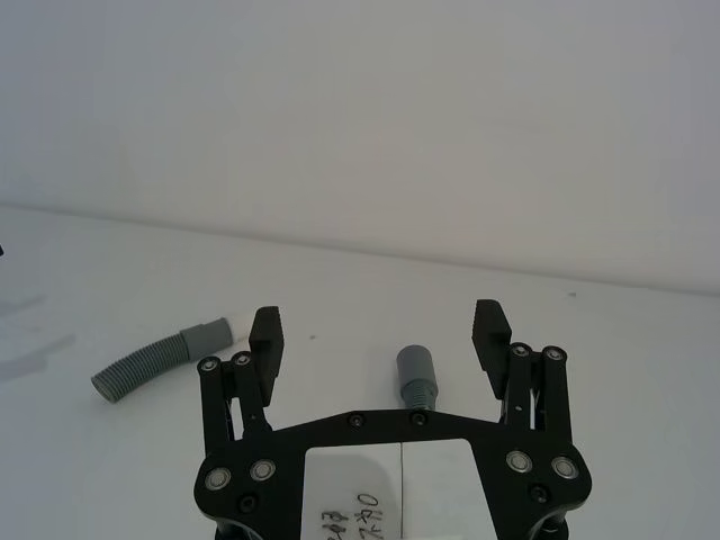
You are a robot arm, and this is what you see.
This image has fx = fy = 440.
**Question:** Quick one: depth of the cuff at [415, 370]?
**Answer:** approximately 30.9 cm

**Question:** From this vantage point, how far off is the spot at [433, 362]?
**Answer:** approximately 35.7 cm

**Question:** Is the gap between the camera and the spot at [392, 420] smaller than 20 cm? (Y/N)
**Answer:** Y

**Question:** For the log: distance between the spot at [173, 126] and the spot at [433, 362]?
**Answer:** approximately 34.3 cm

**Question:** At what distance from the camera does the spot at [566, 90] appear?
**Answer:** approximately 35.8 cm

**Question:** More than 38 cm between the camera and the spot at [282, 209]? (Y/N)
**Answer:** Y

